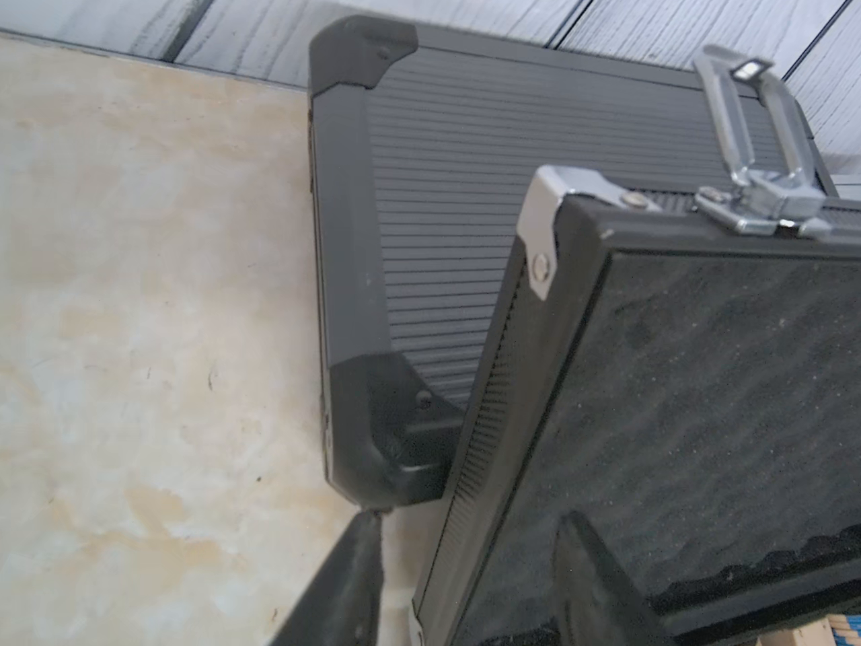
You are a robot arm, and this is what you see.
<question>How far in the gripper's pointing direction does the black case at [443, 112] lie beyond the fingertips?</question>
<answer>Approx. 14.4 cm.</answer>
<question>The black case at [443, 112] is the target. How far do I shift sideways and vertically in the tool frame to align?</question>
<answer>Left: 0.4 cm; up: 5.3 cm.</answer>
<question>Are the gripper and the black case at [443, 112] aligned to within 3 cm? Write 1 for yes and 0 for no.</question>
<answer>0</answer>
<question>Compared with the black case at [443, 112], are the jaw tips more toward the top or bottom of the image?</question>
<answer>Bottom.</answer>
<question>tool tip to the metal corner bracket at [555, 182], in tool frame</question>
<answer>Right: 2.2 cm; up: 5.8 cm; forward: 3.2 cm.</answer>
